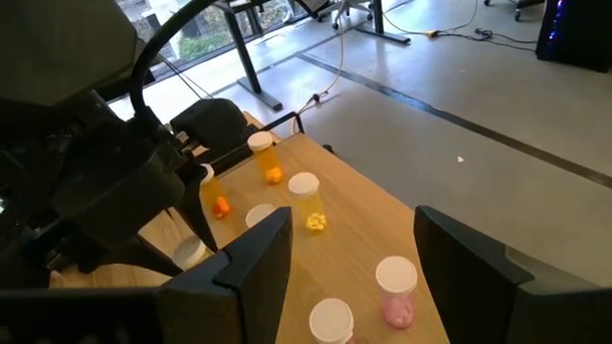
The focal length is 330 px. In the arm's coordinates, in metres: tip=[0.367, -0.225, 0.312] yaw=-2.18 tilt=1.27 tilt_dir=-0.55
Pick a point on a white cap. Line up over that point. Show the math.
White cap: at (332, 323)
Going straight down, the gripper lands: below the picture
Error right in the picture: about -0.029 m
Error up in the picture: about 0.019 m
Picture right, in the arm's axes = (cos(yaw), sin(yaw)) = (cos(-2.18), sin(-2.18)) = (-0.572, -0.820)
Picture up, in the arm's axes = (-sin(yaw), cos(yaw)) = (0.820, -0.572)
Move = error right * picture right + error up * picture up = -0.029 * (-0.572, -0.820) + 0.019 * (0.820, -0.572) = (0.032, 0.013) m
New position = tip + move = (0.367, -0.225) + (0.032, 0.013) = (0.399, -0.212) m
Length of the move = sqrt(0.032^2 + 0.013^2) = 0.035 m
Lined up to begin with (within 0.02 m)? 0.035 >= 0.02, so no
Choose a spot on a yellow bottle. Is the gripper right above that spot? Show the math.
Yellow bottle: at (213, 198)
Going straight down, the gripper lands: below the picture
Error right in the picture: about -0.163 m
Error up in the picture: about 0.180 m
Picture right, in the arm's axes = (cos(yaw), sin(yaw)) = (cos(-2.18), sin(-2.18)) = (-0.572, -0.820)
Picture up, in the arm's axes = (-sin(yaw), cos(yaw)) = (0.820, -0.572)
Move = error right * picture right + error up * picture up = -0.163 * (-0.572, -0.820) + 0.180 * (0.820, -0.572) = (0.241, 0.031) m
New position = tip + move = (0.367, -0.225) + (0.241, 0.031) = (0.608, -0.194) m
Length of the move = sqrt(0.241^2 + 0.031^2) = 0.243 m
Lined up (within 0.02 m)? 0.243 >= 0.02, so no
